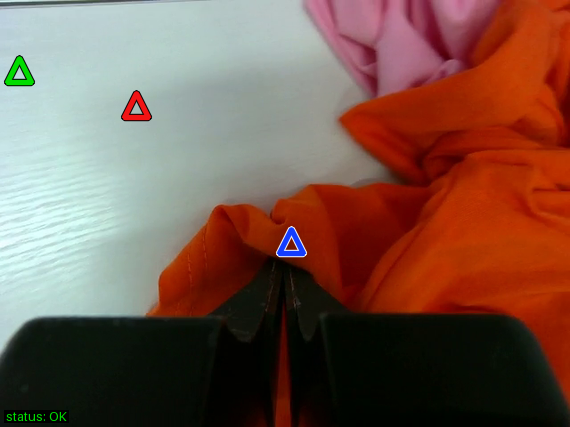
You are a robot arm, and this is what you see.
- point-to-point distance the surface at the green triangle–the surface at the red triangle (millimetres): 37
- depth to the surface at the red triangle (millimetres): 130
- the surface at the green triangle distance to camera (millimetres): 115
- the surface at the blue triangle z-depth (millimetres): 118
